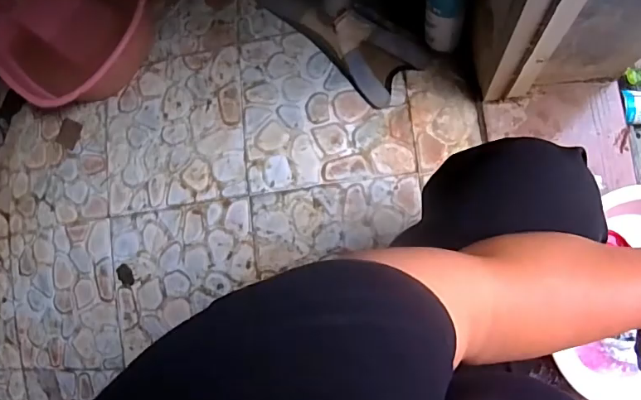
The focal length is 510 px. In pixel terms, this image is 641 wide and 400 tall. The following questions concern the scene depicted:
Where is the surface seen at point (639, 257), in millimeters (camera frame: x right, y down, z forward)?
(227, 39, 312)

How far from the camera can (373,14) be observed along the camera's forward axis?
2.910 feet

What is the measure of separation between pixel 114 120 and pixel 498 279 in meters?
0.882

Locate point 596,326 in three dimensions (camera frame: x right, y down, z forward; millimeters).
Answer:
(177, 81, 288)

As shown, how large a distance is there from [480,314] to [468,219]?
0.385 feet

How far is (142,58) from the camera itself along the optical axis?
0.965m

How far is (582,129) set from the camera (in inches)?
31.27

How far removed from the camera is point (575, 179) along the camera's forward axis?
1.223ft

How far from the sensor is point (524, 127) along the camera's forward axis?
81.9 cm

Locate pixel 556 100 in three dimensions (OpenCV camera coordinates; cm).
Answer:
(40.6, -17.8, 80.9)

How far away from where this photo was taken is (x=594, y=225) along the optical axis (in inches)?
14.88

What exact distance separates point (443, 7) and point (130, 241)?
67.9cm

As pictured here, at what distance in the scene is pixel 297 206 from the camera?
87.6cm

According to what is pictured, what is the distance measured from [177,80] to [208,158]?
0.584ft

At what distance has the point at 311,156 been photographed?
88.0 cm

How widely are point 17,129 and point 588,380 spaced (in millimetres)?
1229

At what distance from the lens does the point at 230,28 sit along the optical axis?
0.943 m
